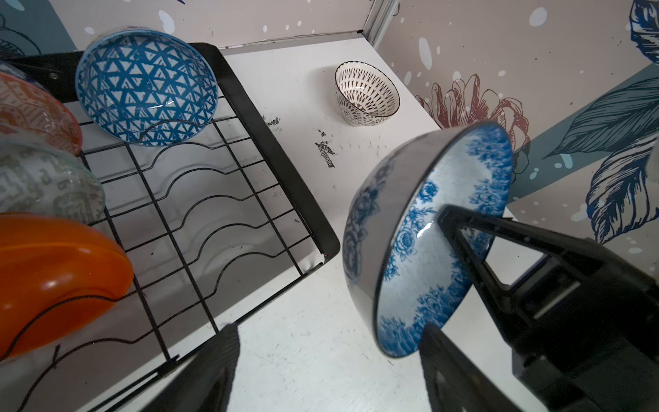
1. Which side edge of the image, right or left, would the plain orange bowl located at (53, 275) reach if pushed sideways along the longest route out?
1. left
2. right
2. right
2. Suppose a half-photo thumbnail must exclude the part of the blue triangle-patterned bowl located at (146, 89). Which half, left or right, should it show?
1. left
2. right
2. right
